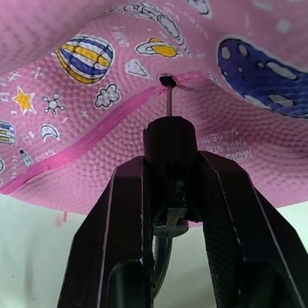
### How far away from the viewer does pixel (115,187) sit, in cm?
Approx. 7.9 centimetres

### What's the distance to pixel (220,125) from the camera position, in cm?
Approx. 11.8 centimetres

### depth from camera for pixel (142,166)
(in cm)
Approx. 9.1 centimetres

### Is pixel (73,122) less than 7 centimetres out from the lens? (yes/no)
No

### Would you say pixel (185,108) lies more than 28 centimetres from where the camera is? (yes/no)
No

